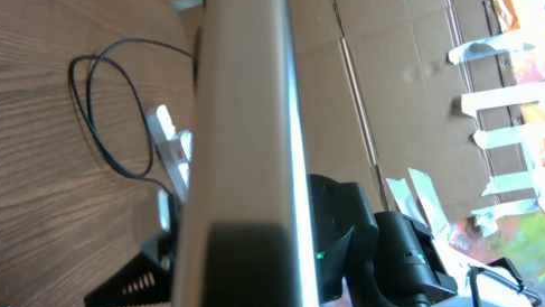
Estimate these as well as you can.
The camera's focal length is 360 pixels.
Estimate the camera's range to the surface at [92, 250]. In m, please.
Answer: Somewhere near 0.384 metres.
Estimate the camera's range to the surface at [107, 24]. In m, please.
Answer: Somewhere near 0.554 metres.
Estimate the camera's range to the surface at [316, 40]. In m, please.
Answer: Somewhere near 1.048 metres.
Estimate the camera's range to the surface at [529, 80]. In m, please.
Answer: Somewhere near 1.052 metres.
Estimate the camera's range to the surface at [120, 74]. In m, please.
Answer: Somewhere near 0.555 metres.
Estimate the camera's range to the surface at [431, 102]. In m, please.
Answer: Somewhere near 1.067 metres.
